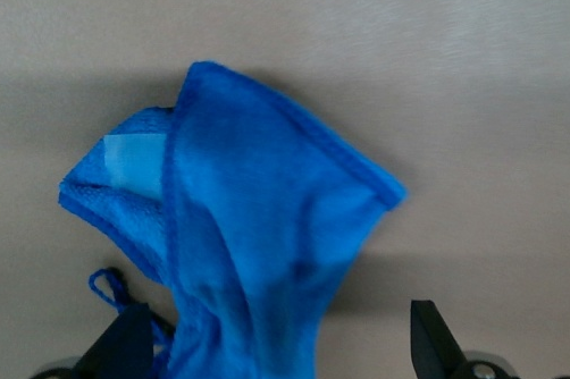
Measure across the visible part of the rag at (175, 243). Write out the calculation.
True size ≈ 11.6 cm
Edges: (59, 195), (326, 307)
Size in the image = √((326 - 59)² + (307 - 195)²) = 290 px
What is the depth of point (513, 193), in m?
0.183
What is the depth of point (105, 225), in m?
0.173
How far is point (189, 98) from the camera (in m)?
0.156
